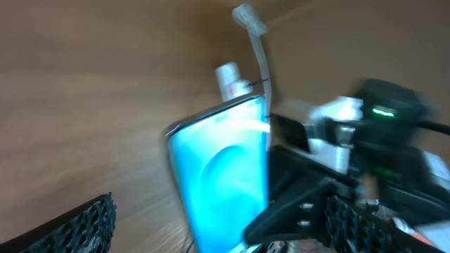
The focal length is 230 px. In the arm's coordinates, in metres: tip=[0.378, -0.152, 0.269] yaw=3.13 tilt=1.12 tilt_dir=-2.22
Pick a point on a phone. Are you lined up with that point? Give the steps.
Phone: pixel (216, 140)
Spot straight below the gripper: (32, 206)
Offset right in the picture ≈ 0.024 m
Offset up in the picture ≈ 0.039 m
Picture right, in the arm's axes = (cos(yaw), sin(yaw)) = (cos(3.13), sin(3.13)) = (-1.000, 0.012)
Picture up, in the arm's axes = (-sin(yaw), cos(yaw)) = (-0.012, -1.000)
Move = offset right × picture right + offset up × picture up = 0.024 × (-1.000, 0.012) + 0.039 × (-0.012, -1.000) = (-0.024, -0.039) m
Target = tip + move = (0.378, -0.152) + (-0.024, -0.039) = (0.354, -0.191) m
Distance to move = √((-0.024)² + (-0.039)²) = 0.046 m
Lined up (within 0.02 m)? 0.046 ≥ 0.02, so no
